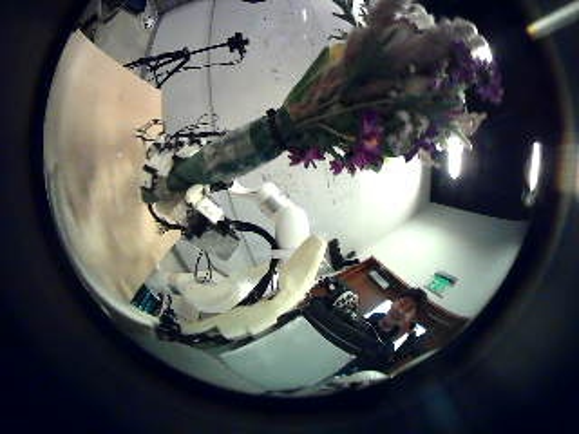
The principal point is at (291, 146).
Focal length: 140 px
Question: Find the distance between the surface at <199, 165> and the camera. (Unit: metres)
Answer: 0.12 meters.

